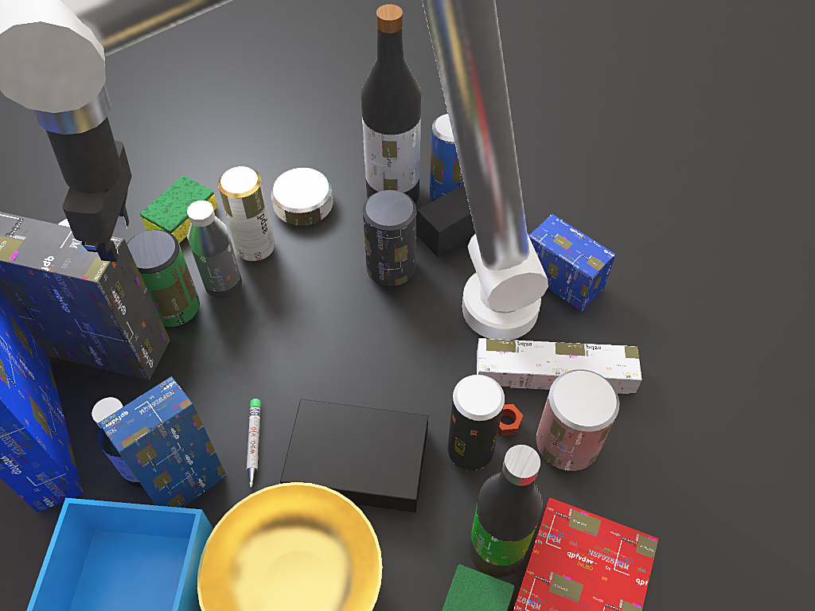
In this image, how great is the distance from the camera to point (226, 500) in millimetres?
891

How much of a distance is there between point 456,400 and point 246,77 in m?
0.742

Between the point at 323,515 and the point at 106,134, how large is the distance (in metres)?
0.449

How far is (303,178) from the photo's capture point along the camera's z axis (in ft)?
3.685

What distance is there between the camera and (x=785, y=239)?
3.630 ft

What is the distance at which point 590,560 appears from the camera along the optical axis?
823 millimetres

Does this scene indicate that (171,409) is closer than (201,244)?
Yes

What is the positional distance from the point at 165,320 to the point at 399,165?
1.186ft

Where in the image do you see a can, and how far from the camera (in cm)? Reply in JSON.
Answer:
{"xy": [390, 237], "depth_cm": 97.2}

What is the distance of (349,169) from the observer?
118.2 cm

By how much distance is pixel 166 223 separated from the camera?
1.077 meters

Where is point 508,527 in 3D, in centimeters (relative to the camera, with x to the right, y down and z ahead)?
(9.2, 20.1, 72.6)

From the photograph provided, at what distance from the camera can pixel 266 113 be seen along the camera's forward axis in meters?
1.250

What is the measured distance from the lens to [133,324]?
35.67 inches

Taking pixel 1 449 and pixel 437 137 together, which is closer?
pixel 1 449

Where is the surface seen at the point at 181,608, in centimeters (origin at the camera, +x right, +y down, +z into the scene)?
(-21.3, 28.5, 75.3)

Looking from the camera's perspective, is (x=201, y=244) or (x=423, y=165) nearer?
(x=201, y=244)

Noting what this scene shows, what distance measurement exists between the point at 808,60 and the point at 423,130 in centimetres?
66.2
